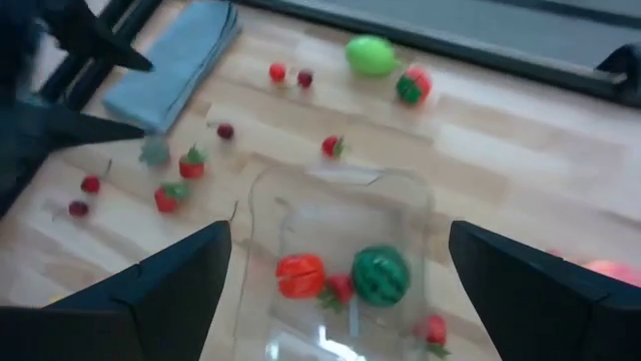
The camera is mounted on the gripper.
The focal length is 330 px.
Compute the up-down displacement of the red fruit from the gripper's pointing axis in the tool frame. (in centimetres) No need to be exact.
15 centimeters down
In the eye-in-hand camera, how far vertically is the striped melon from the gripper's approach line (centimetres)? No need to be exact.
14 centimeters down
distance from camera to the red fruit (centimetres)? No need to be exact.
34 centimeters
What's the approach distance from the fingertips to the striped melon (centimetres)? No need to be exact.
17 centimeters
How should I move, left or right, to get my gripper in line with the red fruit?
Left
